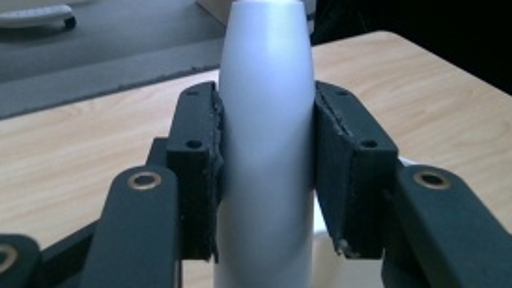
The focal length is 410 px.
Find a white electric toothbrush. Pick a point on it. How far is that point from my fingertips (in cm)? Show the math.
Where the fingertips would meet: at (255, 120), depth ~ 11.4 cm
White electric toothbrush: at (262, 268), depth ~ 9.5 cm
Ahead = object depth - fingertip depth = 9.5 - 11.4 = -1.9 cm
Right of the fingertips ~ 0.0 cm
Down from the fingertips ~ 3.4 cm
Straight-line distance = sqrt(ahead**2 + right**2 + down**2) = sqrt((-1.9)**2 + 0.0**2 + 3.4**2) = 3.9 cm
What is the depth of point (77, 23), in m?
2.00
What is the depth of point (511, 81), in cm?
117.7
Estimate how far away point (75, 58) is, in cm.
171.9
